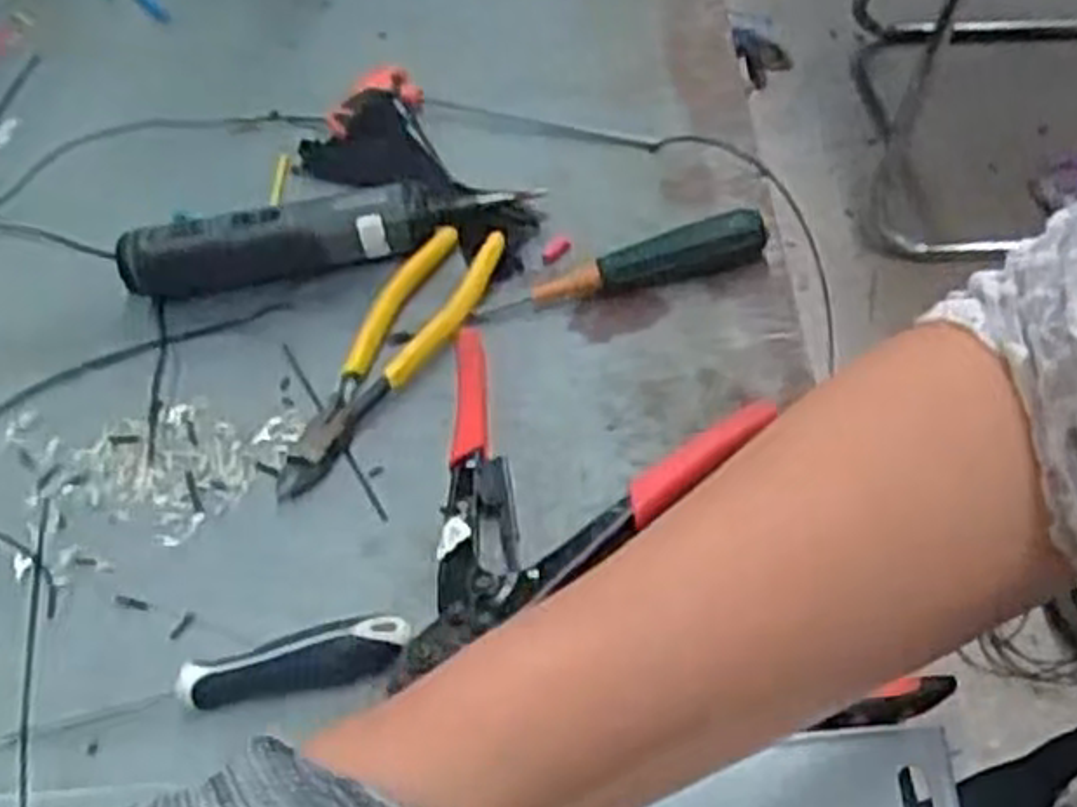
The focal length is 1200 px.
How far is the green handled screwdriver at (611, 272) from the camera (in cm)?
60.1
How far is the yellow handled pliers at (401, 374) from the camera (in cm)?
57.8
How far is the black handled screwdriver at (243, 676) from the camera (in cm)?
46.8
